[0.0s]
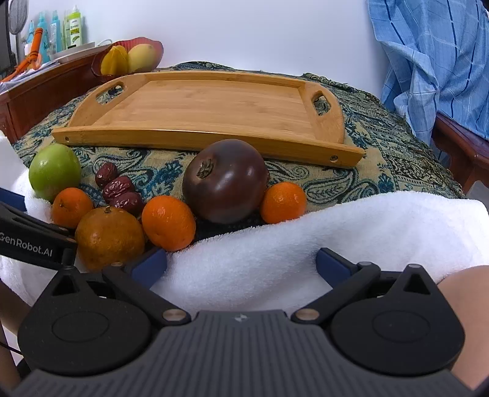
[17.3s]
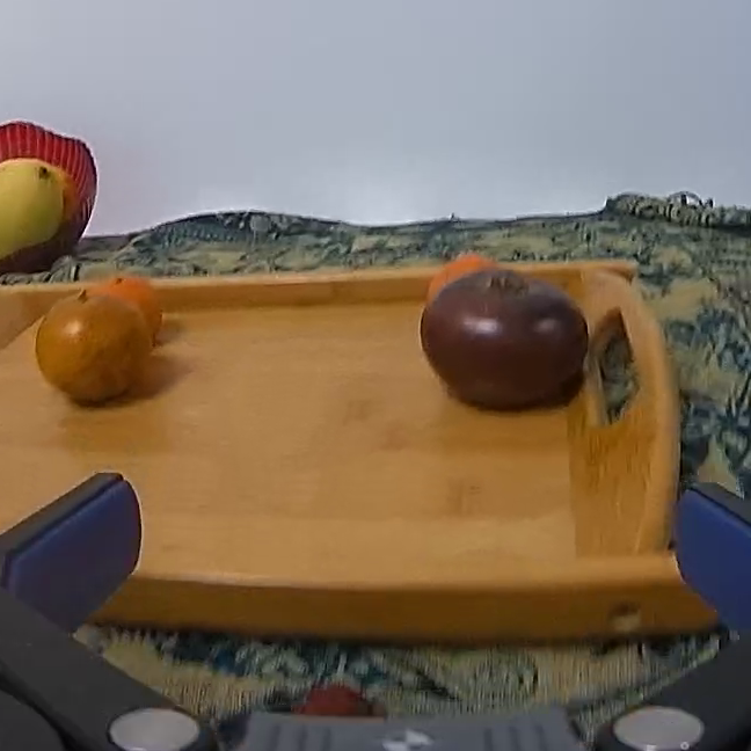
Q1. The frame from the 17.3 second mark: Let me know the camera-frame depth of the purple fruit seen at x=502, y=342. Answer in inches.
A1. Its depth is about 12.5 inches.

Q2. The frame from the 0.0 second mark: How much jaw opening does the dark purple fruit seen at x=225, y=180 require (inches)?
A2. The dark purple fruit seen at x=225, y=180: about 2.4 inches.

